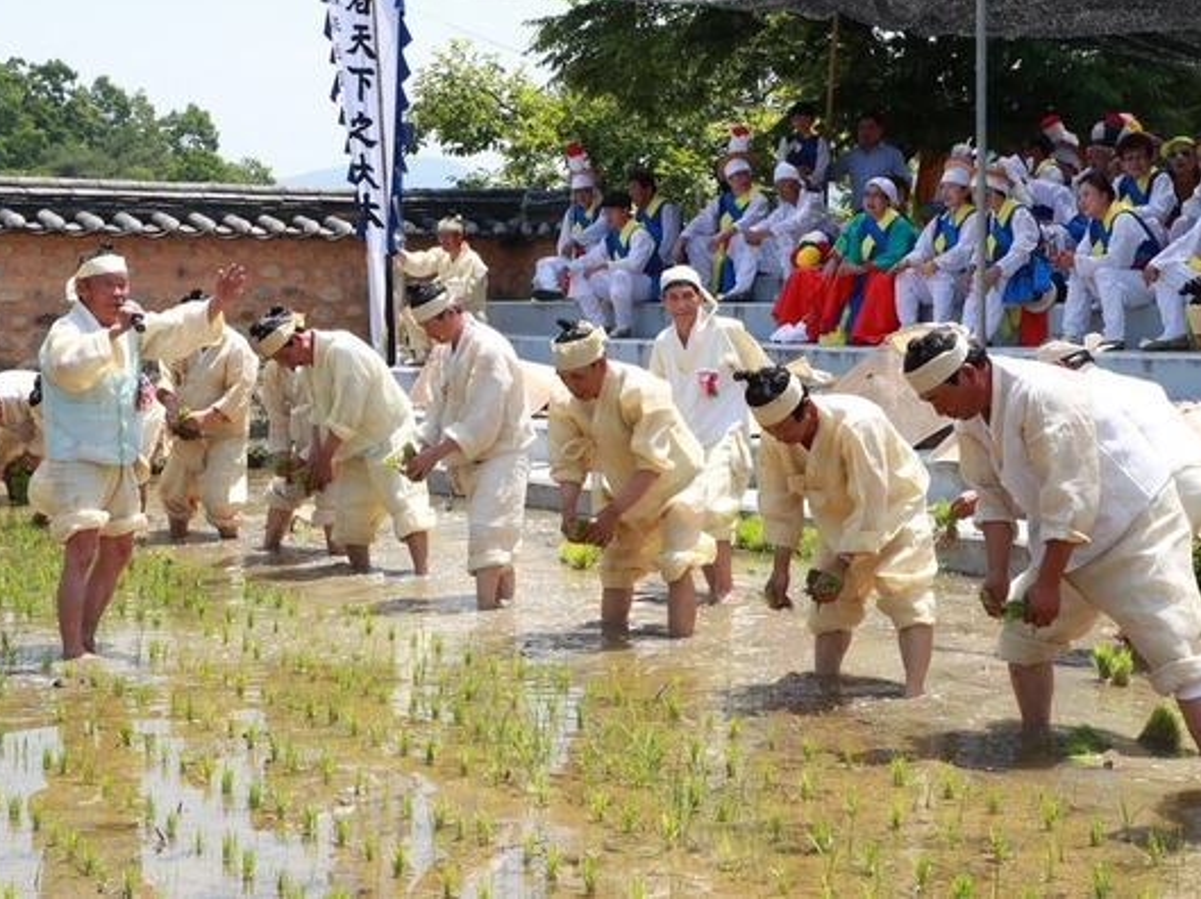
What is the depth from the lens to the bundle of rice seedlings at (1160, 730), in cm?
619.9
